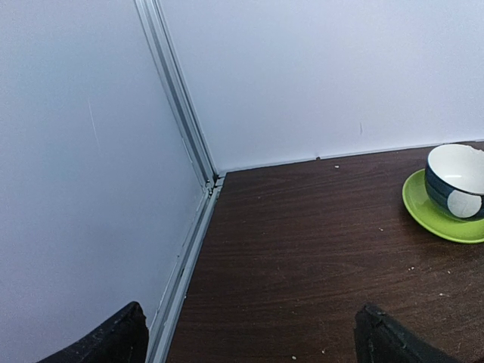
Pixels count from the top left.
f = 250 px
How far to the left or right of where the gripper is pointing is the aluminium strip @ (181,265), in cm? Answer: Left: 9.3 cm
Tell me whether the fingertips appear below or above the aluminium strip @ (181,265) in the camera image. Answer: Below
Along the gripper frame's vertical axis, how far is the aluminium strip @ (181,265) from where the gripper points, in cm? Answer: Down: 14.0 cm
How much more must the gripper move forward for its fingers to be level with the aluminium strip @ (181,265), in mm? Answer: 190 mm
